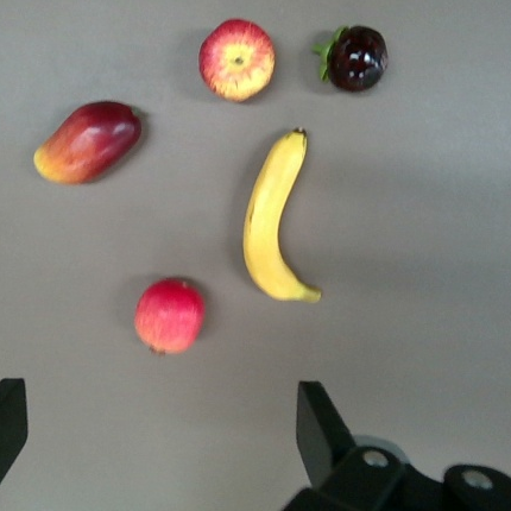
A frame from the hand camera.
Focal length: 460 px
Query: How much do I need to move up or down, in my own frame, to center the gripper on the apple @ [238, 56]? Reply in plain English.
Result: Nudge it 20.0 cm up.
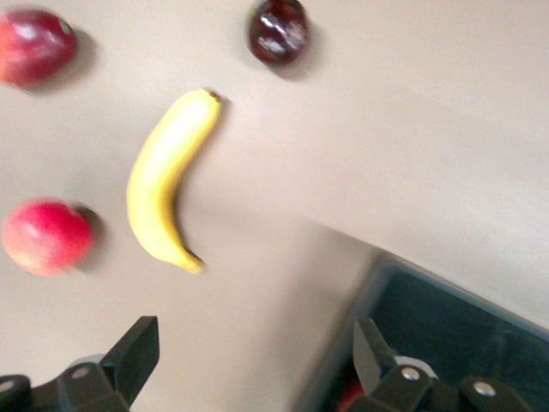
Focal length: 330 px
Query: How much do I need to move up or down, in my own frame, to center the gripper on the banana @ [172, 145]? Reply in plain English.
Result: Nudge it 11.1 cm up.
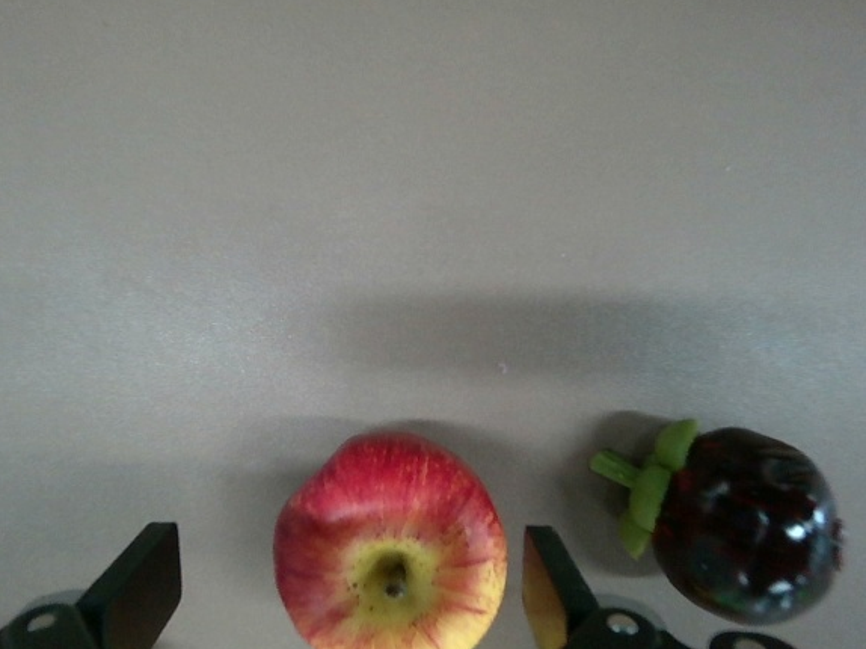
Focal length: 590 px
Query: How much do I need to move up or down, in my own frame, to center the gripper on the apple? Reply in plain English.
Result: Nudge it 0.3 cm up.
